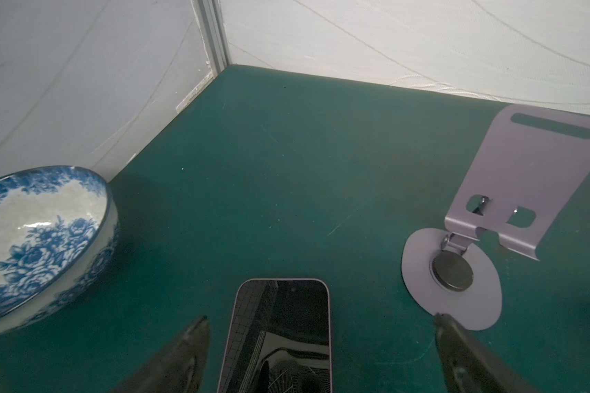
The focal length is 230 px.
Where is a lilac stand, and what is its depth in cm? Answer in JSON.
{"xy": [495, 214], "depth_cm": 15.8}
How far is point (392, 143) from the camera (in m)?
0.307
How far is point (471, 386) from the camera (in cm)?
8.0
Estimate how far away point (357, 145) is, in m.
0.301
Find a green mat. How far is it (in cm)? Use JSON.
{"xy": [281, 160], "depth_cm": 27.9}
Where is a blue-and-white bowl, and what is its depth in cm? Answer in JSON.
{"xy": [49, 232], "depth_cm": 19.6}
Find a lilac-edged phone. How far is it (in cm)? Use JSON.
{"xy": [281, 342], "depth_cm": 16.0}
